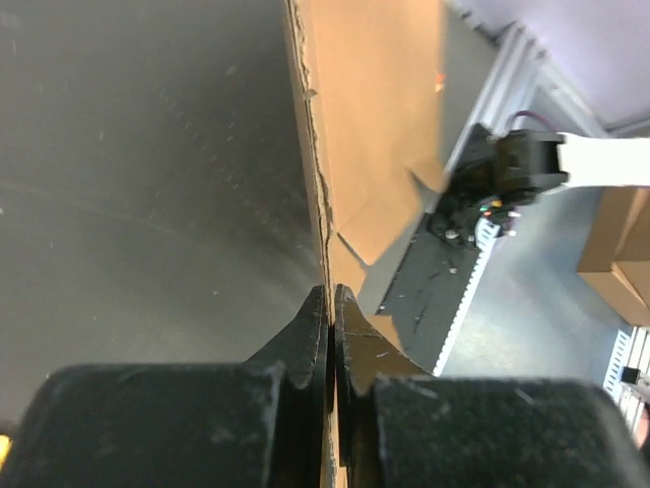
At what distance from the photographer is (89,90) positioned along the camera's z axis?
399 millimetres

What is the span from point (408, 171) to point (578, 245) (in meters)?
0.37

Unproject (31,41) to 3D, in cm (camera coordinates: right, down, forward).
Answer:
(-28.9, -19.7, 38.1)

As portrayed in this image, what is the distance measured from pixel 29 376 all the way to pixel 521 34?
835 millimetres

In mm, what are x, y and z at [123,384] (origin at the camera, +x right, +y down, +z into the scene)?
(-18, 12, 33)

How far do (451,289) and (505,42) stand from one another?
431 mm

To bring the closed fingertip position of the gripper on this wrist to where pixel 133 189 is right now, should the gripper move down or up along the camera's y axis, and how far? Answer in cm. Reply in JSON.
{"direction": "up", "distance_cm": 7.6}

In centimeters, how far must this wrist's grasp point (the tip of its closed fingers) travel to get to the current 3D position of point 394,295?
39.2

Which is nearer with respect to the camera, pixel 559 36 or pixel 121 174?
pixel 121 174

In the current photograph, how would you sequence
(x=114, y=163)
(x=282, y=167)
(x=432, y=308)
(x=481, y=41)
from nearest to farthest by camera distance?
(x=114, y=163)
(x=282, y=167)
(x=432, y=308)
(x=481, y=41)

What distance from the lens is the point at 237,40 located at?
46.7 centimetres

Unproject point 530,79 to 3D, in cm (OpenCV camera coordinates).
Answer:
(34.4, -28.3, 67.4)

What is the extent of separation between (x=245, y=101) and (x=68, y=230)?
0.769 feet

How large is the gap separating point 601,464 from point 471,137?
633 mm

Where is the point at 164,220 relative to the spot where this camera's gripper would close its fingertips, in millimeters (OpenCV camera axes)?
(-177, -45, 271)

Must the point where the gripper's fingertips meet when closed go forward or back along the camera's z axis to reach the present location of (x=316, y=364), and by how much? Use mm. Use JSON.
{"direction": "back", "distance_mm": 70}

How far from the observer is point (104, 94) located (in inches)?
15.91

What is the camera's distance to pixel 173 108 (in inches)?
16.99

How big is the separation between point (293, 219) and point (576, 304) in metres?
0.53

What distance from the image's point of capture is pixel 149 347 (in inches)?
15.96

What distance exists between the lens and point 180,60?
17.25 inches

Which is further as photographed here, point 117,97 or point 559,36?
point 559,36

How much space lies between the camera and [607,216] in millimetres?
690

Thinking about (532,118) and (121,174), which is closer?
(121,174)

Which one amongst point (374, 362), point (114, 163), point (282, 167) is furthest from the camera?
point (282, 167)

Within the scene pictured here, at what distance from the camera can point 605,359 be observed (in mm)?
703

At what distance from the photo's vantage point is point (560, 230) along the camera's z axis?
2.220 ft
